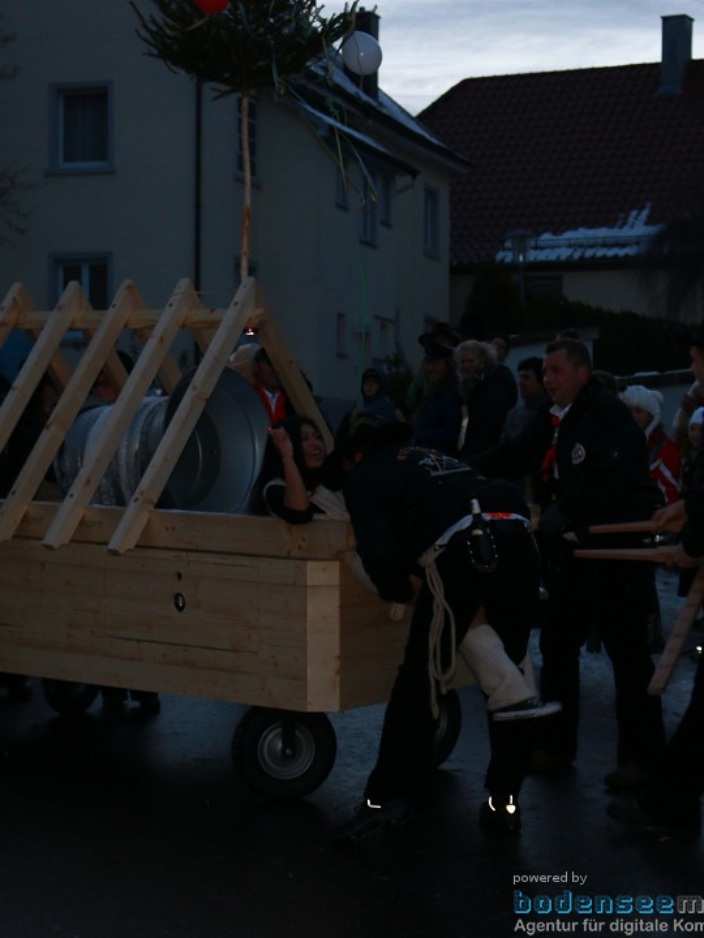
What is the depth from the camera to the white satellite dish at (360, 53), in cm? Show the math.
Edges: (361, 31), (362, 77)
Actual size parallel to the image plane ≈ 21.1 cm
Size in the image = √((362 - 361)² + (77 - 31)²) = 46 px
Focal length ≈ 1800 px
Distance = focal length · actual size / size in the image = 1800 · 21.1 / 46 = 825.7 cm
